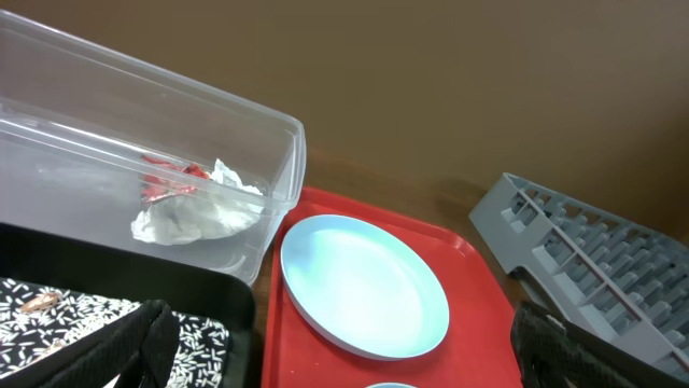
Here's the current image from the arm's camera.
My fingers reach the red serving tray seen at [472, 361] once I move 125 millimeters right, 225 millimeters down and 165 millimeters forward.
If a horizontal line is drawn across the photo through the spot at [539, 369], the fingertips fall above it.
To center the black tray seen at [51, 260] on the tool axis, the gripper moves 199 millimeters left and 71 millimeters down.
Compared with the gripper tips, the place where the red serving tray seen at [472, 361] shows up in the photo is lower.
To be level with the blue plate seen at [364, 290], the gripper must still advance 212 millimeters.
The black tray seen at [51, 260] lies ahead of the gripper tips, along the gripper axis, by 120 millimeters.
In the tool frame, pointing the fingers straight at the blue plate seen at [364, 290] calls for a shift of 20 millimeters right and 176 millimeters down.
